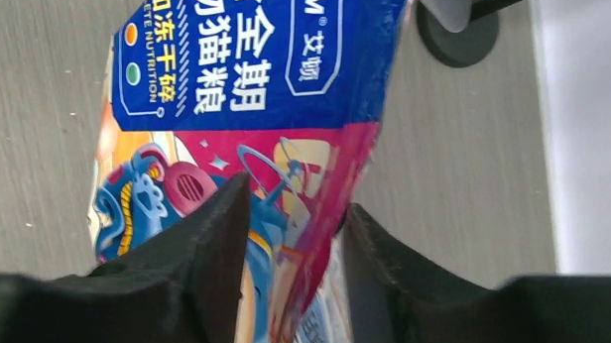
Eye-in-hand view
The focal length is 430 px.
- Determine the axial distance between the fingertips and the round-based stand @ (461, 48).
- 32.1 cm
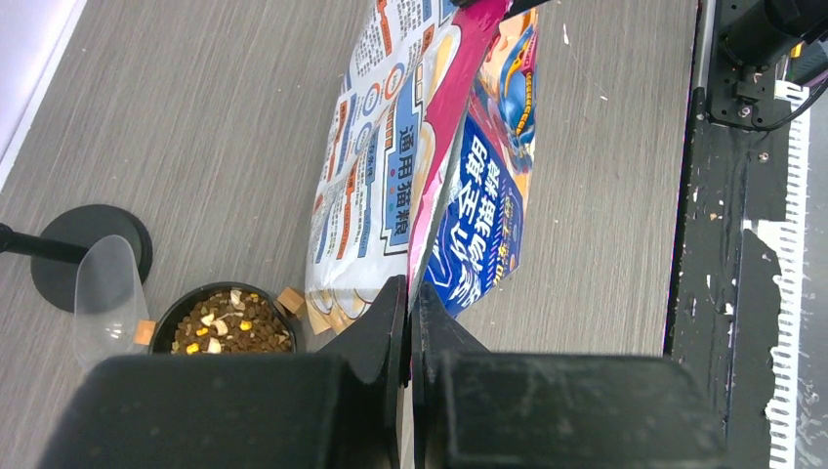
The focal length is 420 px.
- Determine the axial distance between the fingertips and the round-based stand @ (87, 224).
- 19.6 cm
